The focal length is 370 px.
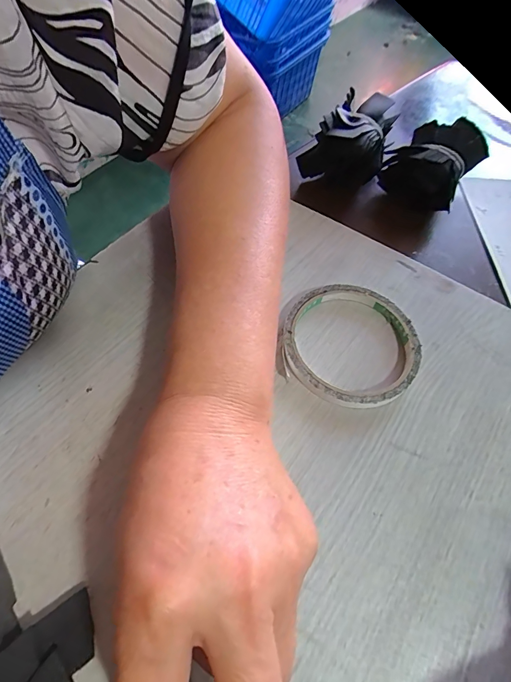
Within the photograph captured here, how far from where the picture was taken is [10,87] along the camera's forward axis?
159 mm

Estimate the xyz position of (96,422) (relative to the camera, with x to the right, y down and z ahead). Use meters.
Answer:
(-0.092, 0.047, 0.214)

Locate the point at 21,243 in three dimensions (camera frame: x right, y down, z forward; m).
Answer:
(-0.119, -0.050, 0.189)

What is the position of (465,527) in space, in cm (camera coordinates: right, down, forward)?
(11.0, 9.8, 19.5)

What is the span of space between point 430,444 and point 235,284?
14.6 cm

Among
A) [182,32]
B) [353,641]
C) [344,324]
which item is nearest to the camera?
[353,641]

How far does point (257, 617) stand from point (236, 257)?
160 mm

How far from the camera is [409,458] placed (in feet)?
0.70

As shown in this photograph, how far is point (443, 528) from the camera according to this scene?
0.638ft

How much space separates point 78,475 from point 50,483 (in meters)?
0.01

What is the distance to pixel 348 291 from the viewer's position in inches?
10.41

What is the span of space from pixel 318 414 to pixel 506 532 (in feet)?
0.37

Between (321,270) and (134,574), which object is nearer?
(134,574)

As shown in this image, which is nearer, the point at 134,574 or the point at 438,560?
the point at 134,574

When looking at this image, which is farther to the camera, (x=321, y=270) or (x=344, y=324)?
(x=321, y=270)

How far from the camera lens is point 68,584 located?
0.574 feet

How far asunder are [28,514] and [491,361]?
289 millimetres

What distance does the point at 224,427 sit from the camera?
166 millimetres

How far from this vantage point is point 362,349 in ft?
0.82

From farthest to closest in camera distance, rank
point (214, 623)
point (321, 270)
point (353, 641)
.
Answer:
1. point (321, 270)
2. point (353, 641)
3. point (214, 623)

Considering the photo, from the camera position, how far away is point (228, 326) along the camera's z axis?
187 mm

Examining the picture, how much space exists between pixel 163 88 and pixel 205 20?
4.2 centimetres

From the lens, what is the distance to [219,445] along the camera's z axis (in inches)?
6.26
